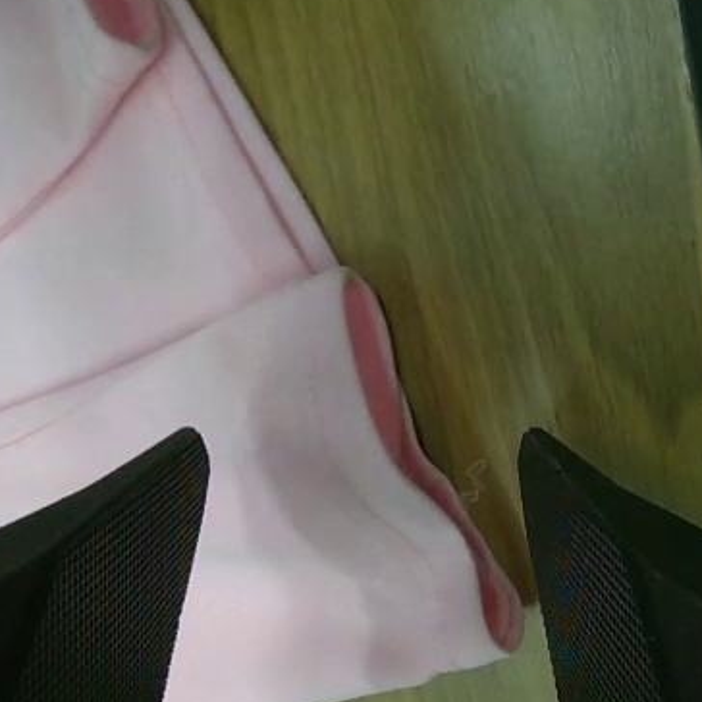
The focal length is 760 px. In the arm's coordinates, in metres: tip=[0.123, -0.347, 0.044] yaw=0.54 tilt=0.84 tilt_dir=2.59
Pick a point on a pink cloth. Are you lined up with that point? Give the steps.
Pink cloth: at (49, 253)
Where the gripper would land if it went straight down: (414, 418)
Gap right in the picture ≈ -0.117 m
Gap up in the picture ≈ 0.036 m
Picture right, in the arm's axes = (cos(yaw), sin(yaw)) = (cos(0.54), sin(0.54)) = (0.858, 0.514)
Picture up, in the arm's axes = (-sin(yaw), cos(yaw)) = (-0.514, 0.858)
Move = gap right × picture right + gap up × picture up = -0.117 × (0.858, 0.514) + 0.036 × (-0.514, 0.858) = (-0.119, -0.029) m
Target = tip + move = (0.123, -0.347) + (-0.119, -0.029) = (0.004, -0.376) m
Distance to move = √((-0.119)² + (-0.029)²) = 0.122 m
Lined up (within 0.02 m)? 0.122 ≥ 0.02, so no
